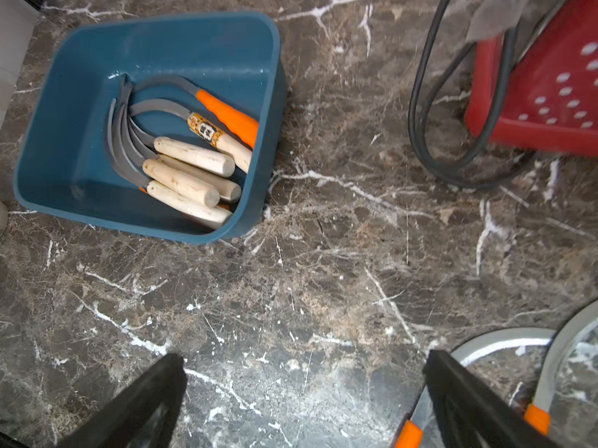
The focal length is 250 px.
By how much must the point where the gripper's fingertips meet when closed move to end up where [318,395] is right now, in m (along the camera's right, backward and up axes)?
(0.017, -0.167, -0.117)

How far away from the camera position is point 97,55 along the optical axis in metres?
0.385

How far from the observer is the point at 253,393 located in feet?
0.922

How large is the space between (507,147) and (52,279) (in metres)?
0.625

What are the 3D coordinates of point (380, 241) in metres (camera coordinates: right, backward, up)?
(0.088, -0.269, -0.018)

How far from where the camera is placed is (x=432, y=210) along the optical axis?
26.0cm

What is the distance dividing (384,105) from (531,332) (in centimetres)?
25.7

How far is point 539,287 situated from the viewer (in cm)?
22.4

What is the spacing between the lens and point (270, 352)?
11.14 inches

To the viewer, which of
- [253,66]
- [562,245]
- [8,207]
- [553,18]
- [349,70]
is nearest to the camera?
[553,18]

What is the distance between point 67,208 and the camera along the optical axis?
333 mm

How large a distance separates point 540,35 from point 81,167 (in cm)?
55.4

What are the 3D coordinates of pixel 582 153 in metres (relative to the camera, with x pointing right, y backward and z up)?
(0.256, -0.218, 0.059)

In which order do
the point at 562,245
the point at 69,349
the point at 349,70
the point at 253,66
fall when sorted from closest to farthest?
the point at 562,245
the point at 349,70
the point at 253,66
the point at 69,349

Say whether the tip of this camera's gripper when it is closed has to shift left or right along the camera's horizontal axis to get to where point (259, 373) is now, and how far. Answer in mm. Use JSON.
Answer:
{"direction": "left", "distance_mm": 47}

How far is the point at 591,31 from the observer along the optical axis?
5.42 inches

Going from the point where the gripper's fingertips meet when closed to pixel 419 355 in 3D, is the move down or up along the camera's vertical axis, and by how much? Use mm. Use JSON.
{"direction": "down", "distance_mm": 69}

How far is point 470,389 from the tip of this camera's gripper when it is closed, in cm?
5.3

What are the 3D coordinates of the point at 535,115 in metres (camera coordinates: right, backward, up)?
(0.197, -0.203, 0.084)

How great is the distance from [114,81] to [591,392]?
2.230 ft

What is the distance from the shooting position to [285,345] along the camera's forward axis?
11.02 inches

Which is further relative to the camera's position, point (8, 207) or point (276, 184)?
point (8, 207)

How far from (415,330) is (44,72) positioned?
0.748 metres

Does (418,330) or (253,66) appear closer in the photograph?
(418,330)

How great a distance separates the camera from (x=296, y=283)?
0.287 m

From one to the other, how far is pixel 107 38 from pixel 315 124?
1.065 ft
